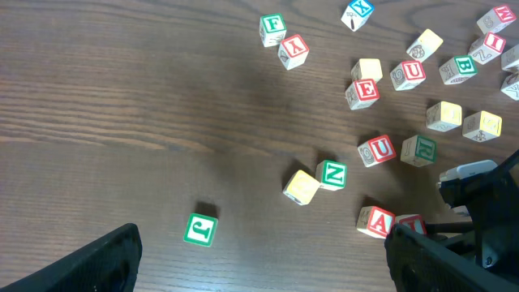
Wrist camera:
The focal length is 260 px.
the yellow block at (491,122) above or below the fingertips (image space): above
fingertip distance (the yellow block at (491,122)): 41.4 centimetres
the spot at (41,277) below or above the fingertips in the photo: below
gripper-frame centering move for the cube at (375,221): 13.4 centimetres to the right, then 14.1 centimetres down
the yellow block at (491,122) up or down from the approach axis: down
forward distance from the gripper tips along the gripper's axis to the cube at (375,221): 16.6 centimetres
